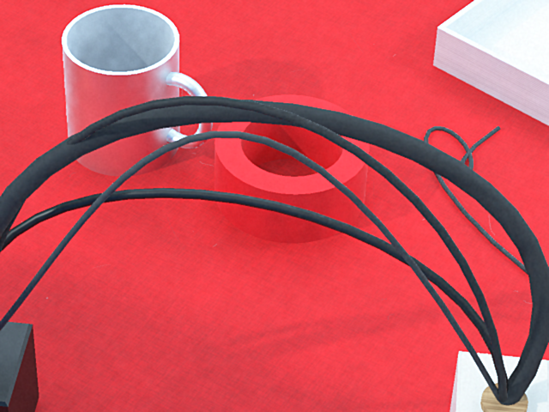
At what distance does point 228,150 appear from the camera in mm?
1272

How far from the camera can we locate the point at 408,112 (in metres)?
1.39

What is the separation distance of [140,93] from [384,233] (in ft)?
1.20

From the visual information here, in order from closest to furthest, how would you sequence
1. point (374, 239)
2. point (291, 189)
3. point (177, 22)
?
point (374, 239)
point (291, 189)
point (177, 22)

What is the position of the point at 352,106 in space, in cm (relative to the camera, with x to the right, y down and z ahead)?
(6.3, -7.9, 139.1)

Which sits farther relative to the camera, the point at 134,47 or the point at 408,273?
the point at 134,47

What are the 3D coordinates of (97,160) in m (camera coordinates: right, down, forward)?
(-0.134, -0.034, 1.314)

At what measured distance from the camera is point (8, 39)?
4.733ft

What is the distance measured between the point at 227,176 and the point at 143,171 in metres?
0.09

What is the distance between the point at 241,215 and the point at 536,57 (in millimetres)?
324

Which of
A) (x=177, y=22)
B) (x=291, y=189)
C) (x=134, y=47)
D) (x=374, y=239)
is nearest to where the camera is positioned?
(x=374, y=239)

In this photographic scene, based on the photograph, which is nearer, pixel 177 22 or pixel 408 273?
pixel 408 273

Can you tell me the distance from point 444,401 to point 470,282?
0.673ft

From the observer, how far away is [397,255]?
1.02 meters

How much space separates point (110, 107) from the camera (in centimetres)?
127.5

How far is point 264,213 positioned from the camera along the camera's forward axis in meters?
1.25

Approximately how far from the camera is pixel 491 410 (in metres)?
1.04

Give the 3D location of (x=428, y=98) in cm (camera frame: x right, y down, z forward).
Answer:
(12.4, -8.7, 140.2)

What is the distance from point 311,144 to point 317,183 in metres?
0.08

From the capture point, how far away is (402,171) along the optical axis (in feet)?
4.38

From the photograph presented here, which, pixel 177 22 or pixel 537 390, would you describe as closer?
pixel 537 390

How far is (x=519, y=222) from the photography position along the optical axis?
3.341ft

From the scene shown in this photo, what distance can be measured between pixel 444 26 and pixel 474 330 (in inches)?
12.08
